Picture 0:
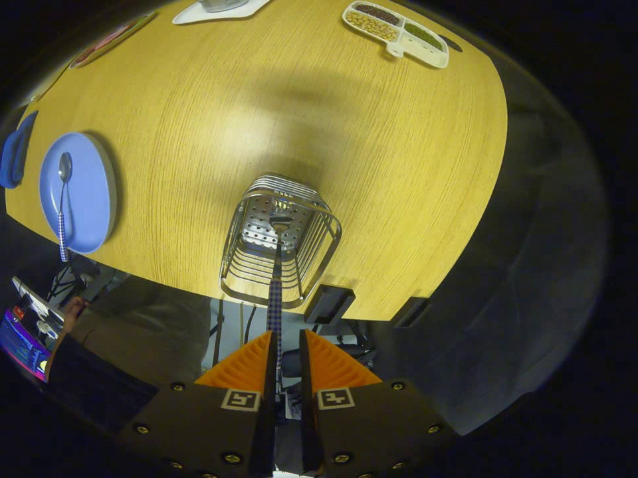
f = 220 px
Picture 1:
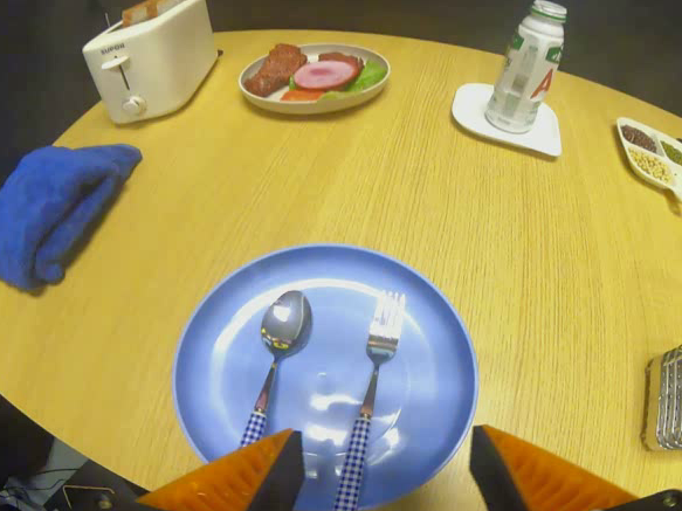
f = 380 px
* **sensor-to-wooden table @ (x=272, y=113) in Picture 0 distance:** 18.7 centimetres
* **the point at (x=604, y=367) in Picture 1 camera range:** 24.1 centimetres
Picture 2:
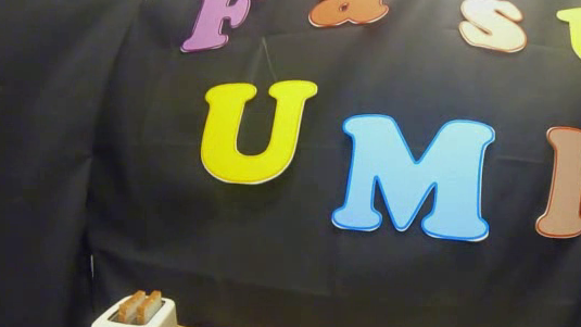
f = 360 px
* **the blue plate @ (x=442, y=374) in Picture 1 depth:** 24.2 centimetres
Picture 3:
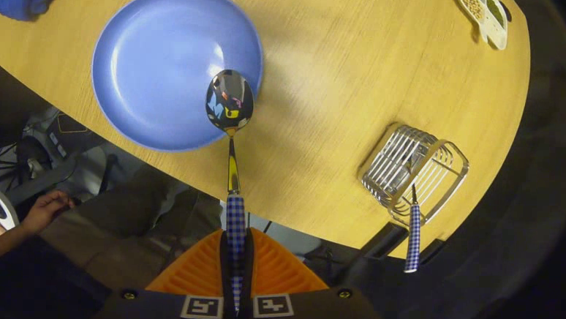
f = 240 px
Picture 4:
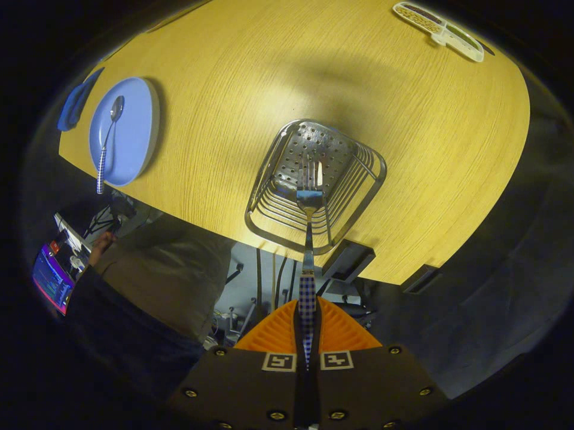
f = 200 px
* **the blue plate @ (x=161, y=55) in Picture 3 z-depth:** 22.5 centimetres
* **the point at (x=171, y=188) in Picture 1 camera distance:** 38.5 centimetres
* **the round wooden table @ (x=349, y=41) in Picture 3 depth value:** 24.7 centimetres
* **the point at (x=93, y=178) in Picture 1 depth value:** 34.0 centimetres
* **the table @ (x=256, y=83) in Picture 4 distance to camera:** 16.8 centimetres
